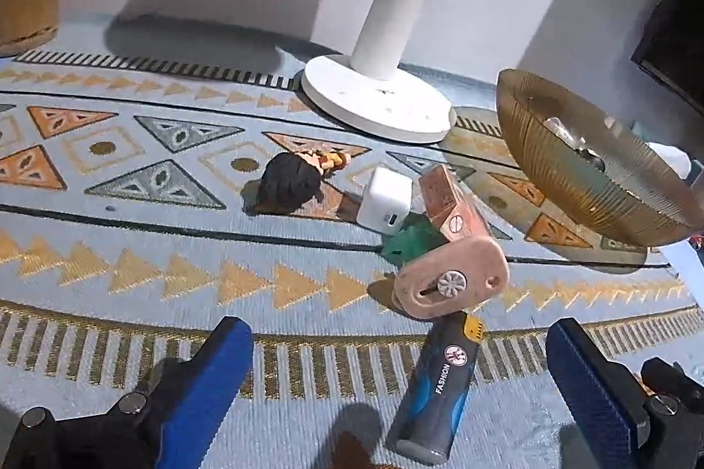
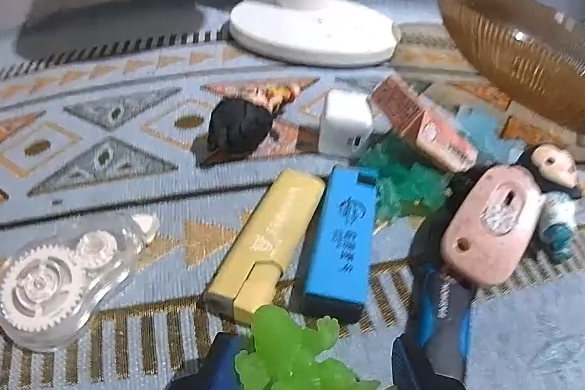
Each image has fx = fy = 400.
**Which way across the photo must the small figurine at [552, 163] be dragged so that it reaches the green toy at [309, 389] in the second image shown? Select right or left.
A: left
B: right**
A

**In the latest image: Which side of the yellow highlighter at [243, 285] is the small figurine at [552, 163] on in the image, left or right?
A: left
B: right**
B

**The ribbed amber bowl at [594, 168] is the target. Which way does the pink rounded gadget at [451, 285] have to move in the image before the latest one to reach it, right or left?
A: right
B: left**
A

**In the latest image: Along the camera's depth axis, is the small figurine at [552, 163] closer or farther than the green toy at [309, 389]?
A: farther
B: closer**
A

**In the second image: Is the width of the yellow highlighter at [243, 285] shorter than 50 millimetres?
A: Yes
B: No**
A

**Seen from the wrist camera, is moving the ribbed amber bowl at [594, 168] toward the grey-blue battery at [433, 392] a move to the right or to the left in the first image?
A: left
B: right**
A

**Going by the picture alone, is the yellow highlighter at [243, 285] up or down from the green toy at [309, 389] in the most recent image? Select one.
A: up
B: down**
A

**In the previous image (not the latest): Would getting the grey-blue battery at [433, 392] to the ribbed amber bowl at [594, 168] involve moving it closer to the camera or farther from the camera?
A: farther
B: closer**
A

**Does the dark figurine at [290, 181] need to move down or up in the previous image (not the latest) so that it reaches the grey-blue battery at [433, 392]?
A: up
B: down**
B

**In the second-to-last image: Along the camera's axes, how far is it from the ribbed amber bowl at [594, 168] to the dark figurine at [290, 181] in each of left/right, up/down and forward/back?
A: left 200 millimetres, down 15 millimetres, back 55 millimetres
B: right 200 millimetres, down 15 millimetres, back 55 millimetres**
A

